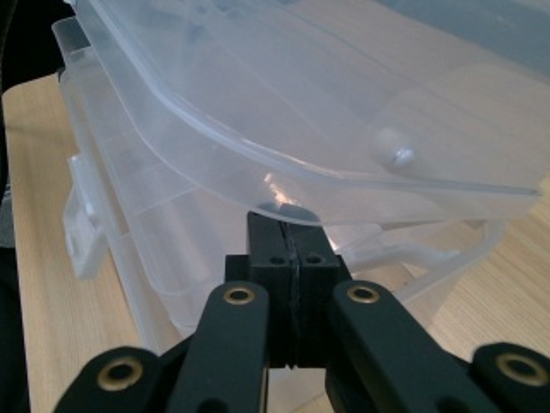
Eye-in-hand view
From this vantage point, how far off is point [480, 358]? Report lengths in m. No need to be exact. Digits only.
0.06
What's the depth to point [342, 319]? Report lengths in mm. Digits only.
65
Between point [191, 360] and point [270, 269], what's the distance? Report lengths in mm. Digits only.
29
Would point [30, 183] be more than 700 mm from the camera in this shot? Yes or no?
No.
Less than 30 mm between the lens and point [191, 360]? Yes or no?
No.
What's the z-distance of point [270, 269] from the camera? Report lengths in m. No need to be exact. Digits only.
0.08
